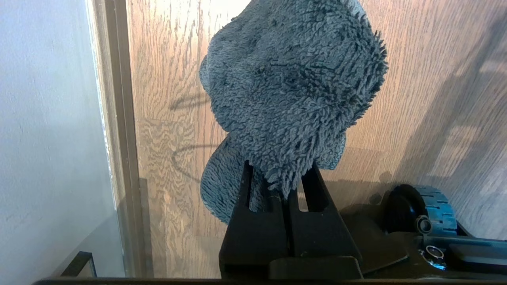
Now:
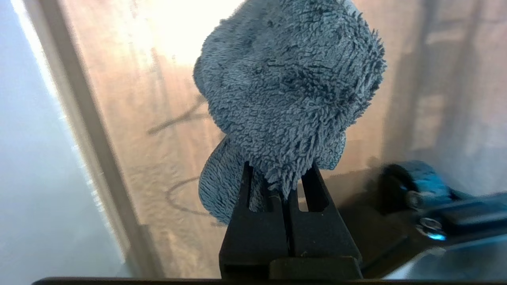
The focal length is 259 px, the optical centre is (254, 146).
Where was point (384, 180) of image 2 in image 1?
[391, 197]
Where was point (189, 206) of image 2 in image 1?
[192, 172]
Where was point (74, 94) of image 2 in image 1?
[109, 26]
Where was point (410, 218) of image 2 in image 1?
[414, 241]
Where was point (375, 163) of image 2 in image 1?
[387, 178]
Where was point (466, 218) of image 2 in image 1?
[473, 256]
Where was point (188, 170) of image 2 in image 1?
[201, 136]
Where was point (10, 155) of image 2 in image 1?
[35, 69]
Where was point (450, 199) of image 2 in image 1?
[456, 233]
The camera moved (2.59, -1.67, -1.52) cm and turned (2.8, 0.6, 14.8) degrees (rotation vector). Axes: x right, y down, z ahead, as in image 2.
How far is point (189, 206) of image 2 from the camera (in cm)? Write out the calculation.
Match in image 1: (192, 172)
Lens distortion: small
Without the rotation = (192, 172) rotated by (-2.8, -0.6, -14.8) degrees = (199, 200)
Parallax in x = 199 - 189 = 10 px
Pixels from centre = 199 - 254 = -55 px
Depth = (focal length * move right - pixels from centre * move ahead) / parallax = (259 * 2.59 - (-55) * (-1.52)) / 10 = (670.81 - 83.6) / 10 = 587.21 / 10 = 58.7 cm
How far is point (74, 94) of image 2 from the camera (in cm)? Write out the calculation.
Match in image 1: (109, 26)
Lens distortion: small
Without the rotation = (109, 26) rotated by (-2.8, -0.6, -14.8) degrees = (84, 81)
Parallax in y = 81 - 94 = -13 px
Pixels from centre = 81 - 146 = -65 px
Depth = (focal length * move down - pixels from centre * move ahead) / parallax = (259 * (-1.67) - (-65) * (-1.52)) / (-13) = (-432.53 - 98.8) / (-13) = -531.33 / (-13) = 40.9 cm
